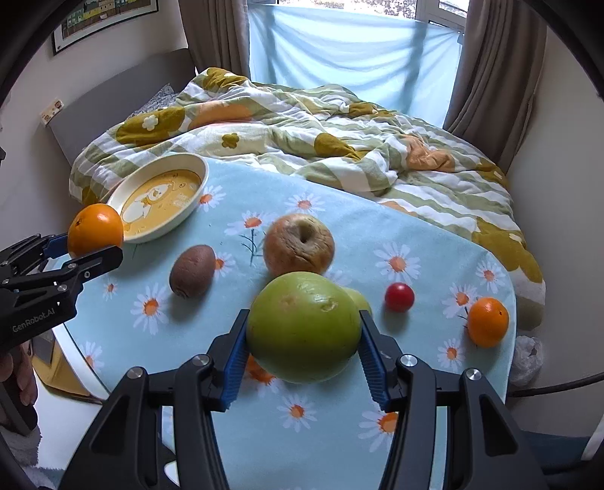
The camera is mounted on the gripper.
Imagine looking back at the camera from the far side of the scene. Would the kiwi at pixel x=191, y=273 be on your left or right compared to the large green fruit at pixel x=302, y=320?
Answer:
right
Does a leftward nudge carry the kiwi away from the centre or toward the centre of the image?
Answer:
away from the centre
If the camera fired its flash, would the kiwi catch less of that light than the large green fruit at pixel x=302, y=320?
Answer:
yes
